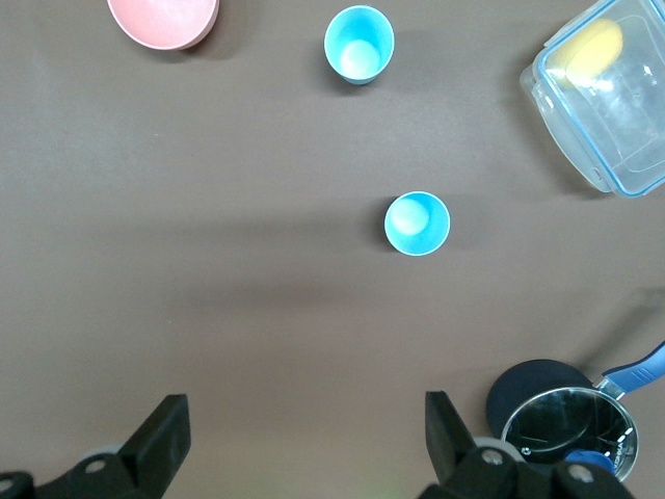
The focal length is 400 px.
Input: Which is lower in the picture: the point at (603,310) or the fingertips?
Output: The fingertips
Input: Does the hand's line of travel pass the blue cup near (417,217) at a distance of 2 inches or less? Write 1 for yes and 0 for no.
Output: 0
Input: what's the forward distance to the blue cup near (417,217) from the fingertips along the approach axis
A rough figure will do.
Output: About 15 inches
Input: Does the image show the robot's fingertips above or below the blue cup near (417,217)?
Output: Below
